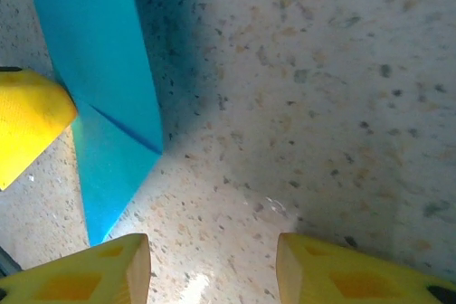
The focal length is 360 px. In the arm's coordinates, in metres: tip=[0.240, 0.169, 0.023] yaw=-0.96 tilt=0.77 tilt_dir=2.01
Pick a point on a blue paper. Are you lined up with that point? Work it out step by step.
Blue paper: at (112, 149)
Going straight down, the gripper lands at: (249, 224)
Gap right in the image ≈ -0.063 m
Gap up in the image ≈ 0.008 m
Image right, in the arm's axes = (cos(yaw), sin(yaw)) = (cos(-0.96), sin(-0.96)) = (0.574, -0.819)
Image up, in the arm's axes = (-sin(yaw), cos(yaw)) = (0.819, 0.574)
Move = gap right × image right + gap up × image up = -0.063 × (0.574, -0.819) + 0.008 × (0.819, 0.574) = (-0.030, 0.056) m
New position = tip + move = (0.240, 0.169) + (-0.030, 0.056) = (0.210, 0.225) m
Length of the move = √((-0.030)² + 0.056²) = 0.064 m
Lined up (within 0.02 m)? 0.064 ≥ 0.02, so no
